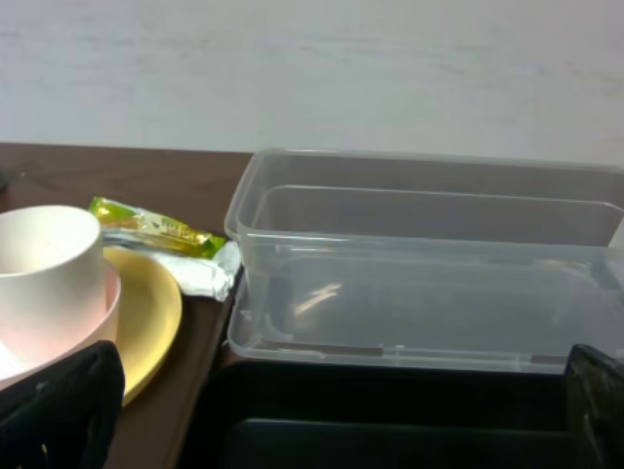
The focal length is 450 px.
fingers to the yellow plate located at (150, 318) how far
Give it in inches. Approx. 10.1 in.
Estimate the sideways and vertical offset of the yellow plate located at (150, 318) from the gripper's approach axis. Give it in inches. 5.2 in left, 4.8 in down.
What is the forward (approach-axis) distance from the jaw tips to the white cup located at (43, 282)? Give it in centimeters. Approx. 12.9 cm.
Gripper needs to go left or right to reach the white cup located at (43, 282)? Left.
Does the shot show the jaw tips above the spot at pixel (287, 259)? No.
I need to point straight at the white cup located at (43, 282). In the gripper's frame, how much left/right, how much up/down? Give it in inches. 6.2 in left, 2.3 in down.
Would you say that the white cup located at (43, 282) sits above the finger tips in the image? Yes.
